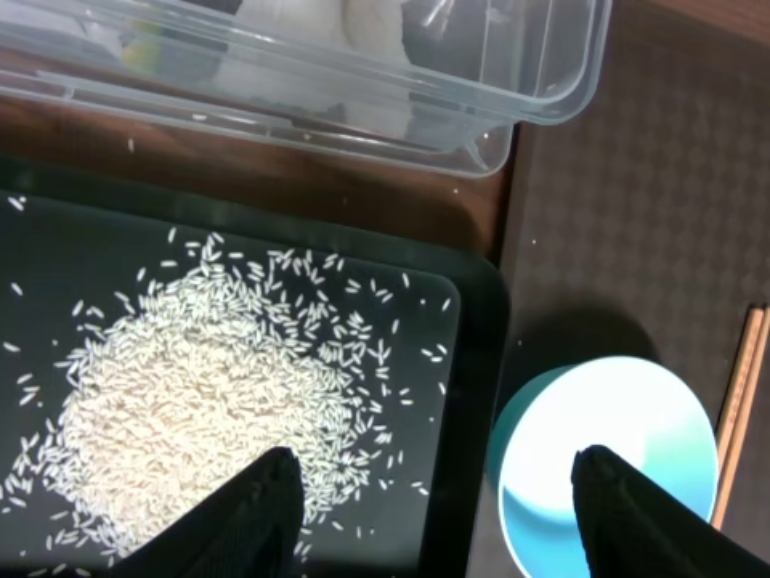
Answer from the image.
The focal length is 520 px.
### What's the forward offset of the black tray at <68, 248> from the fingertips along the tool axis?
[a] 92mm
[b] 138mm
[b]

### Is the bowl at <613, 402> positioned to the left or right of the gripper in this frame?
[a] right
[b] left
[a]

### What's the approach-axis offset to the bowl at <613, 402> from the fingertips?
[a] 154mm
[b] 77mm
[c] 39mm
[a]

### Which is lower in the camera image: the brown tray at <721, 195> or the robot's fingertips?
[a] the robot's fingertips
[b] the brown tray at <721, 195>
[a]

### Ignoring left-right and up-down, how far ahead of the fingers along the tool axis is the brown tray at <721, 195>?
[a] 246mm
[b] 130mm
[a]

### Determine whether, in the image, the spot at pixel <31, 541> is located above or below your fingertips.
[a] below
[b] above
[a]

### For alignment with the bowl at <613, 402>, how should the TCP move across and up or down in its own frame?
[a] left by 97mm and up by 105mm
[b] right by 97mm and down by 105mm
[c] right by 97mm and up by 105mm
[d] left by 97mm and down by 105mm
[b]

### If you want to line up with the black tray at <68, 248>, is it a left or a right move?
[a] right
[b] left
[b]

